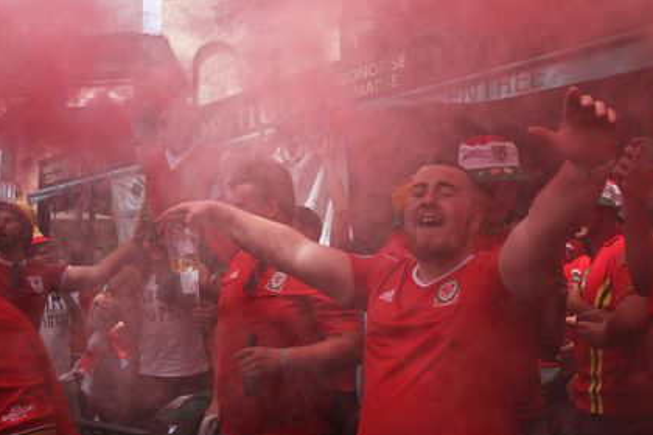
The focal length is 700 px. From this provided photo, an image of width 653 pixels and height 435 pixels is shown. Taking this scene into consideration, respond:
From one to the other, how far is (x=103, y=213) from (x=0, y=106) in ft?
5.59

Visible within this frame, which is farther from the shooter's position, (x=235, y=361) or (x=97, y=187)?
(x=97, y=187)

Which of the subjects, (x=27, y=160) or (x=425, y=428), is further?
(x=27, y=160)

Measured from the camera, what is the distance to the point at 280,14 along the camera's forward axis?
3.71m

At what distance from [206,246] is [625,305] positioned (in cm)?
249

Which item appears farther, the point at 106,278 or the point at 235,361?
the point at 106,278

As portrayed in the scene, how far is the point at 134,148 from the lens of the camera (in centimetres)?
465

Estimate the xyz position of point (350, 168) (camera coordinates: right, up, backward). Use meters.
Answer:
(0.15, 0.32, -4.47)

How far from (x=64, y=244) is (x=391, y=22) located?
12.2ft

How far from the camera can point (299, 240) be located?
2.63 meters

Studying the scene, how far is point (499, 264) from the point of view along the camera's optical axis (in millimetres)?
2086

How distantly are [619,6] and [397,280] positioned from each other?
1.94 metres

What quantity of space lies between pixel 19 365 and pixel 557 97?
3.85 metres

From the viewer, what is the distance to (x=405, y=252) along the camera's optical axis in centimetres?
290

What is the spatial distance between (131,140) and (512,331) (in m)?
3.24

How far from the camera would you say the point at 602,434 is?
3.49 metres

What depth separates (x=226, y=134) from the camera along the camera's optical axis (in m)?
4.73

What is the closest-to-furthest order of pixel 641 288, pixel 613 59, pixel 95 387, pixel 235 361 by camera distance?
1. pixel 641 288
2. pixel 235 361
3. pixel 613 59
4. pixel 95 387

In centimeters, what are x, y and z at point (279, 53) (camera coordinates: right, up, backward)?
(-27, 95, -397)

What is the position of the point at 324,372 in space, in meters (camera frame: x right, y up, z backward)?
(-0.01, -0.60, -2.81)

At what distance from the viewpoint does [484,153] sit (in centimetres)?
284

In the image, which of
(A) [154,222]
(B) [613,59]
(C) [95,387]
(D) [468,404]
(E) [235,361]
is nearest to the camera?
(D) [468,404]

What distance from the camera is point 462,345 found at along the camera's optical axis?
2.12 metres
